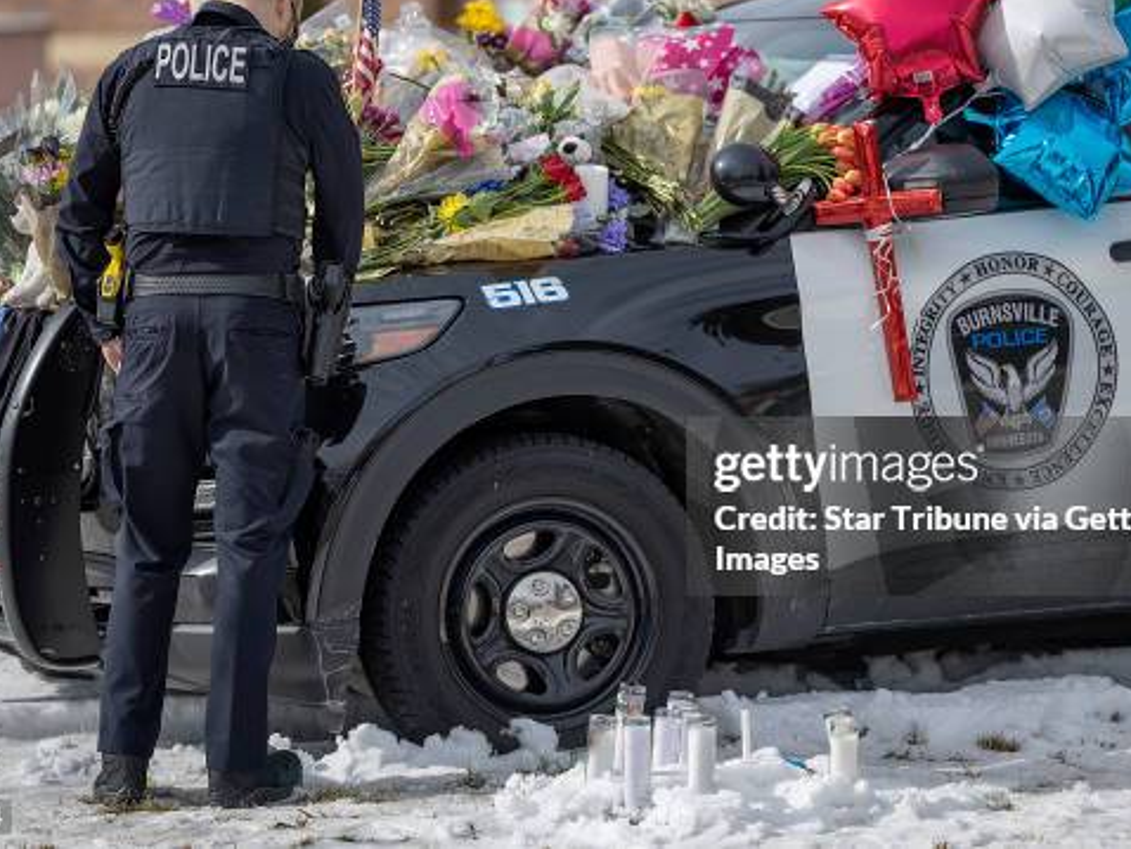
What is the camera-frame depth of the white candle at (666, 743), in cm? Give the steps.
Edge pixels: (668, 708), (666, 771)
Real size across the view ≈ 12.9 cm
Apparent size = √((668 − 666)² + (771 − 708)²) = 63 px
Focal length ≈ 5310 px
Distance from the camera = focal length × real size / apparent size = 5310 × 12.9 / 63 = 1087.3 cm
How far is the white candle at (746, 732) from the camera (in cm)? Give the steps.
Edge pixels: (745, 705), (747, 759)
Real size across the view ≈ 11.5 cm
Apparent size = √((747 − 745)² + (759 − 705)²) = 54 px
Distance from the camera = focal length × real size / apparent size = 5310 × 11.5 / 54 = 1130.8 cm
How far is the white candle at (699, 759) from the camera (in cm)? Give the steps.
Edge pixels: (701, 716), (701, 793)
Real size across the view ≈ 15.5 cm
Apparent size = 793 − 716 = 77 px
Distance from the camera = focal length × real size / apparent size = 5310 × 15.5 / 77 = 1068.9 cm
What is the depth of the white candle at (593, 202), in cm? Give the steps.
Edge pixels: (589, 163), (587, 233)
Real size across the view ≈ 16.5 cm
Apparent size = √((589 − 587)² + (233 − 163)²) = 70 px
Distance from the camera = focal length × real size / apparent size = 5310 × 16.5 / 70 = 1251.6 cm
